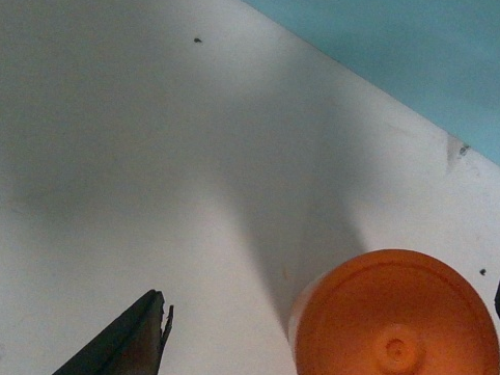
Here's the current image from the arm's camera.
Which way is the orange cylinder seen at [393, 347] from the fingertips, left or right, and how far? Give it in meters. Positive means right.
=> +0.017
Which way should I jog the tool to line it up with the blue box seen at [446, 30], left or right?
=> right
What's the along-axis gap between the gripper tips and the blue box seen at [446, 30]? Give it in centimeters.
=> 6.3
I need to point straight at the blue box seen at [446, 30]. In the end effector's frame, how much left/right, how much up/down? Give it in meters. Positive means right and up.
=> +0.044, +0.052
